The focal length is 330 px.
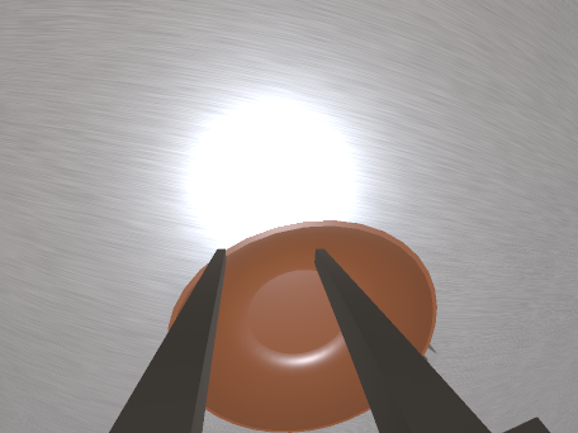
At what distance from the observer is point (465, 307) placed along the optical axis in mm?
259

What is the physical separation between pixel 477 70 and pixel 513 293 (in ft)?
0.688

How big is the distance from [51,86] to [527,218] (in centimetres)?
38.8

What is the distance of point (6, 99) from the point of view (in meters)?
0.156

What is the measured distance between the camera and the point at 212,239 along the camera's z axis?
20.7 cm

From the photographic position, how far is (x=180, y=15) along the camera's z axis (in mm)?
162

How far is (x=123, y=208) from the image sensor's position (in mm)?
193

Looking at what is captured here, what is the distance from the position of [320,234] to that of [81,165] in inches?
6.16

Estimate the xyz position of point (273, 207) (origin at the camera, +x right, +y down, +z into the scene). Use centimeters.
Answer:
(-1.0, -0.6, 20.6)

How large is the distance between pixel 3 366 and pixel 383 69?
0.431 m

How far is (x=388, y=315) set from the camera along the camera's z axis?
224mm

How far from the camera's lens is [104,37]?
0.158m

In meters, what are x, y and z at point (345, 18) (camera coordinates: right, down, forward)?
(0.038, -0.122, 0.177)

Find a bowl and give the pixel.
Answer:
[295,327]

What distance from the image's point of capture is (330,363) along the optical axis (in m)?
0.241
